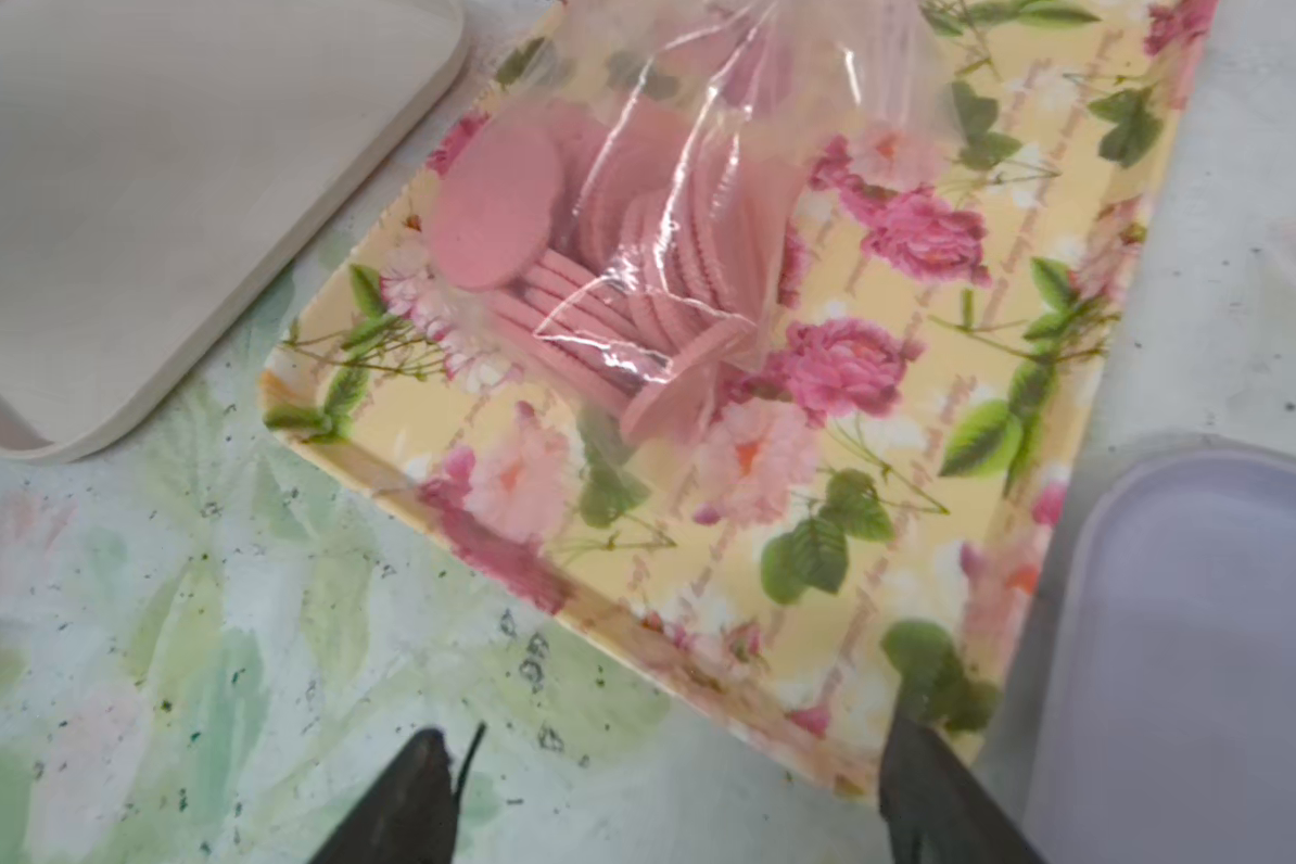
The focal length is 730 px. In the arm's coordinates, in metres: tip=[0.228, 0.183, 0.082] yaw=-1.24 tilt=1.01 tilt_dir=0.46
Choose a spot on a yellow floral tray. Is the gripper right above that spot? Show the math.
Yellow floral tray: pixel (811, 579)
Where the gripper would land: (744, 779)
Offset right in the image ≈ 0.018 m
Offset up in the image ≈ 0.039 m
Image right, in the arm's axes = (cos(yaw), sin(yaw)) = (cos(-1.24), sin(-1.24)) = (0.325, -0.946)
Image up, in the arm's axes = (-sin(yaw), cos(yaw)) = (0.946, 0.325)
Move = offset right × image right + offset up × image up = 0.018 × (0.325, -0.946) + 0.039 × (0.946, 0.325) = (0.043, -0.004) m
Target = tip + move = (0.228, 0.183) + (0.043, -0.004) = (0.271, 0.179) m
Length of the move = √(0.043² + (-0.004)²) = 0.043 m
Lined up (within 0.02 m)? 0.043 ≥ 0.02, so no
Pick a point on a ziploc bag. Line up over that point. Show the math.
Ziploc bag: pixel (586, 231)
Where the gripper would land: (744, 779)
Offset right in the image ≈ -0.031 m
Offset up in the image ≈ 0.112 m
Image right, in the arm's axes = (cos(yaw), sin(yaw)) = (cos(-1.24), sin(-1.24)) = (0.325, -0.946)
Image up, in the arm's axes = (-sin(yaw), cos(yaw)) = (0.946, 0.325)
Move = offset right × image right + offset up × image up = -0.031 × (0.325, -0.946) + 0.112 × (0.946, 0.325) = (0.096, 0.066) m
Target = tip + move = (0.228, 0.183) + (0.096, 0.066) = (0.324, 0.249) m
Length of the move = √(0.096² + 0.066²) = 0.116 m
Already lined up (within 0.02 m)? 0.116 ≥ 0.02, so no
